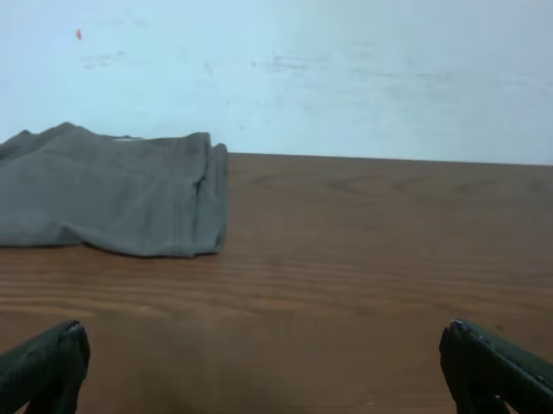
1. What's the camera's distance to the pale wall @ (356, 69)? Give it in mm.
555
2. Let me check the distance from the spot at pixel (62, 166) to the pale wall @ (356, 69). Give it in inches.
16.4
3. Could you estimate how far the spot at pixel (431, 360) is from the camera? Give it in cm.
29.5
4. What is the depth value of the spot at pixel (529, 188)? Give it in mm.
594
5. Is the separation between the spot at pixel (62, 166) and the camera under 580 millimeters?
Yes.
